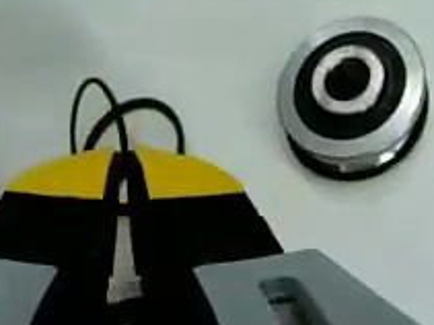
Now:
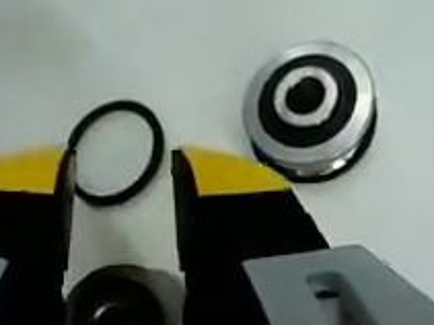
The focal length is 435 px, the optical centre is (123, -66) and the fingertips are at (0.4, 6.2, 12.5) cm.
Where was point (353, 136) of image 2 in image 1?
[403, 123]
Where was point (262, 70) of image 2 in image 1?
[295, 55]
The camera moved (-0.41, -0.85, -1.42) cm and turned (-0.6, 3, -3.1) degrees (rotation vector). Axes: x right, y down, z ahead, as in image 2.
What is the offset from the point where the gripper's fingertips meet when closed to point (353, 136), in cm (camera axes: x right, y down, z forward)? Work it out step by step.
Same point in image 1: (403, 123)
Lens distortion: noticeable, but triangulation still works here
Without the rotation = (403, 123) rotated by (0.6, -3, 3.1) degrees = (361, 126)
Shift in y = 126 − 136 = -10 px
Pixels from centre = 126 − (-66) = 192 px
Depth = (focal length × move down − pixels from centre × move ahead) / shift = (435 × (-0.85) − 192 × (-1.42)) / (-10) = (-369.75 − (-272.64)) / (-10) = -97.11 / (-10) = 9.7 cm
Right of the camera ≈ 6.2 cm
Down from the camera ≈ 5.5 cm
From the fingertips = (right, down, depth) − fingertips = (6.2, 5.5, 9.7) − (0.4, 6.2, 12.5) = (5.8, -0.7, -2.8) cm
Between the fingers? no
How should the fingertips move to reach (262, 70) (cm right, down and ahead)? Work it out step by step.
Same point in image 1: (295, 55)
Lens distortion: noticeable, but triangulation still works here
Without the rotation = (295, 55) rotated by (0.6, -3, 3.1) degrees = (262, 56)
Shift in y = 56 − 70 = -14 px
Pixels from centre = 56 − (-66) = 122 px
Depth = (focal length × move down − pixels from centre × move ahead) / shift = (435 × (-0.85) − 122 × (-1.42)) / (-14) = (-369.75 − (-173.24)) / (-14) = -196.51 / (-14) = 14.0 cm
Right of the camera ≈ 4.8 cm
Down from the camera ≈ 4.7 cm
From the fingertips = (right, down, depth) − fingertips = (4.8, 4.7, 14.0) − (0.4, 6.2, 12.5) = (4.4, -1.5, 1.5) cm
Between the fingers? no
